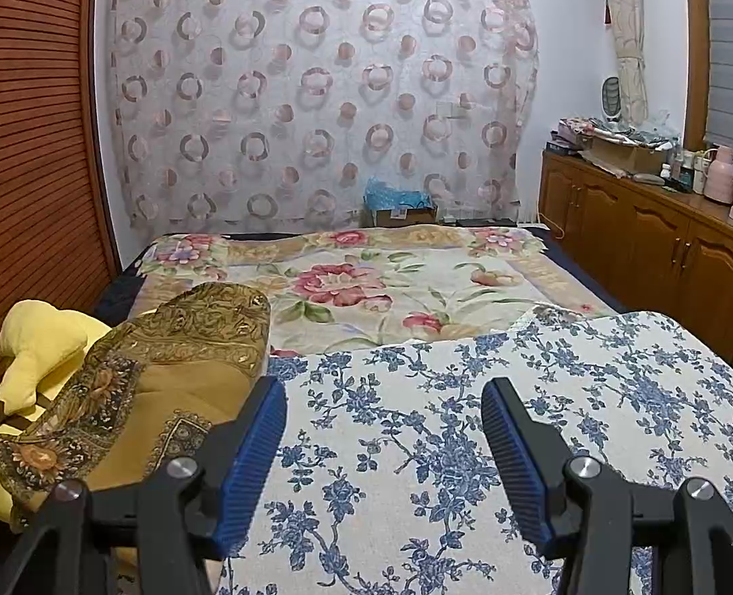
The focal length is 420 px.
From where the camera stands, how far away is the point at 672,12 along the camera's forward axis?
1.22 metres

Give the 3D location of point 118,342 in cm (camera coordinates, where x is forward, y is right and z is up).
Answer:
(35.7, -24.6, -4.6)

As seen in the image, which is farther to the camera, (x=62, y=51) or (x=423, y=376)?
(x=62, y=51)

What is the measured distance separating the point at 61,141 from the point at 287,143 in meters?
1.24

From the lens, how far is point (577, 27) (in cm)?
175.5

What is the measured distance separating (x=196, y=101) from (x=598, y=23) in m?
2.28

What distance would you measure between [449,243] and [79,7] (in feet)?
4.77

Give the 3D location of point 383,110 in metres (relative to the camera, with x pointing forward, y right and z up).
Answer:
(1.930, 0.076, 0.934)

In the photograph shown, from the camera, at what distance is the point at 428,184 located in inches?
83.16

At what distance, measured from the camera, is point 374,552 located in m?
0.24

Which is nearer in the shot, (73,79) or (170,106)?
(73,79)

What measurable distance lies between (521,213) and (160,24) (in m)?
2.23

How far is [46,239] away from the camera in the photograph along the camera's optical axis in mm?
795

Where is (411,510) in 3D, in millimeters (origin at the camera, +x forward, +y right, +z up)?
(274, 31, -156)

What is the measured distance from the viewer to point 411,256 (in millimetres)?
1350

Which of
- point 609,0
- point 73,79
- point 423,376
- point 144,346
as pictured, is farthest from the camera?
point 609,0

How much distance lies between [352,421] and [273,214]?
74.13 inches

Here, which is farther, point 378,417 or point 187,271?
point 187,271

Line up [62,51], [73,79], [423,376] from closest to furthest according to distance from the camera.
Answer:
[423,376], [62,51], [73,79]

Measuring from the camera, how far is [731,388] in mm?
328

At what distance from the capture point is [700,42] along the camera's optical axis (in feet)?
3.76

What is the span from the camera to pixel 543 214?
88.24 inches

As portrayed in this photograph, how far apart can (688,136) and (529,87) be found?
0.89m
